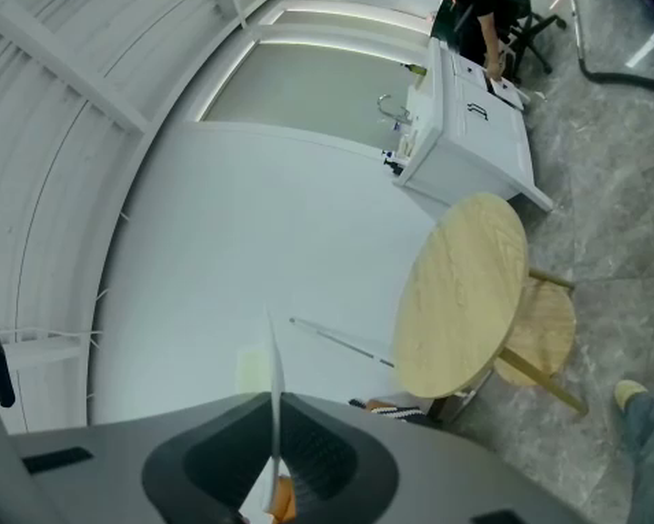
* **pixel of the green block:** Not visible
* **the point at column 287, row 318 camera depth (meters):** 1.153
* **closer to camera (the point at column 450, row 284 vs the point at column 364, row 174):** point at column 450, row 284
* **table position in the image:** column 464, row 295
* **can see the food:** No
